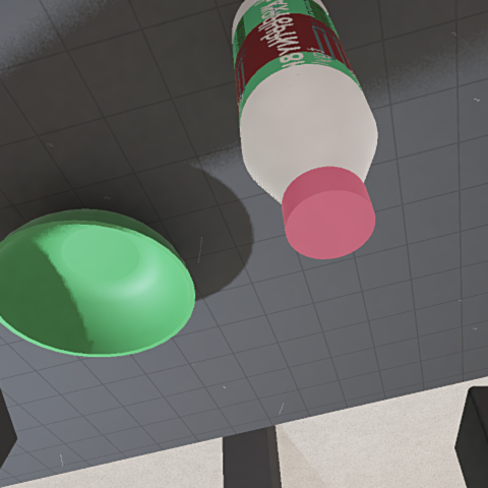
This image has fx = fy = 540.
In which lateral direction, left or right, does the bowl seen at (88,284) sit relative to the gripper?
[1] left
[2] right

1

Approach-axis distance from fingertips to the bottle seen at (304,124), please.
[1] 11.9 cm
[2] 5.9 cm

1

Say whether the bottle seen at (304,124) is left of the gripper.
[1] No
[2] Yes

1

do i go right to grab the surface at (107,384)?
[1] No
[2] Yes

1

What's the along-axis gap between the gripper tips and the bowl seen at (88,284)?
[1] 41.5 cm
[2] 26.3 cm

2

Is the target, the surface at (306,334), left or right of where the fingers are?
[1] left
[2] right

2

